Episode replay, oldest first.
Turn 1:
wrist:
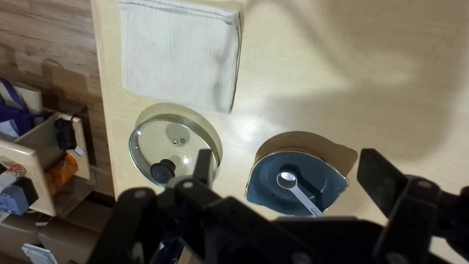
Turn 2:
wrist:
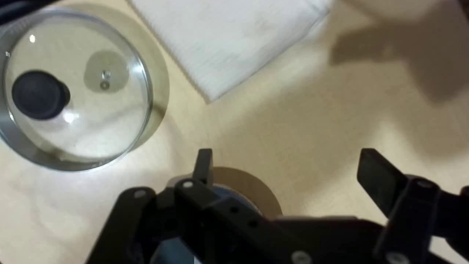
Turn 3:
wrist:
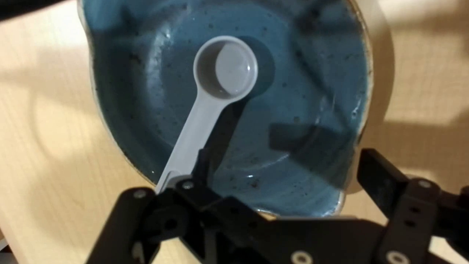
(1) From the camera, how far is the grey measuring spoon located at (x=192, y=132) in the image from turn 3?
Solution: 19.2cm.
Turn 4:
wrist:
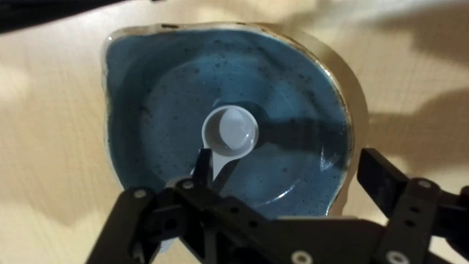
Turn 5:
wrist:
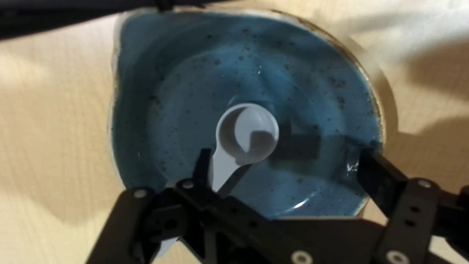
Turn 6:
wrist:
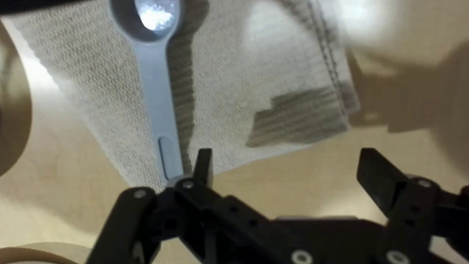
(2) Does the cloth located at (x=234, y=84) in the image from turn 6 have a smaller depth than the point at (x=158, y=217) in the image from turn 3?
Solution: No.
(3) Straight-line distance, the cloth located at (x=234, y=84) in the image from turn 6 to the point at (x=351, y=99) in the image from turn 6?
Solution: 8.7cm.
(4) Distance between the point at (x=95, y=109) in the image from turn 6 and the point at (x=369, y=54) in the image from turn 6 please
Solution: 19.5cm.
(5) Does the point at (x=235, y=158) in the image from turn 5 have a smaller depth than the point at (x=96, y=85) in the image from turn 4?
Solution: Yes.
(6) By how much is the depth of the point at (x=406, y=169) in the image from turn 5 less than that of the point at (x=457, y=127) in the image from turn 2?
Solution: 16.7cm.
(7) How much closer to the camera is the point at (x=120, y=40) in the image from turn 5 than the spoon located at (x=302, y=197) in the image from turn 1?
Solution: 41.7cm.
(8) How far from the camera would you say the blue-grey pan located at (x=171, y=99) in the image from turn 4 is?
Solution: 21.6cm.
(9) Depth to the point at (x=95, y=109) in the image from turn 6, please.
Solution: 19.3cm.
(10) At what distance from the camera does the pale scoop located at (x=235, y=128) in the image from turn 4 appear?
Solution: 21.5cm.
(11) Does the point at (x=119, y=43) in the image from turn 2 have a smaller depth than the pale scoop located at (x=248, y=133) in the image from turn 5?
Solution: No.
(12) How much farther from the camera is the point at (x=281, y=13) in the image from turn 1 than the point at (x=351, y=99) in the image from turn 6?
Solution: 22.0cm.
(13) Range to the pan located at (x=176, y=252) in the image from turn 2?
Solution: 39.8cm.
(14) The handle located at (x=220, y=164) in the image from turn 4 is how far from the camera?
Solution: 21.1cm.
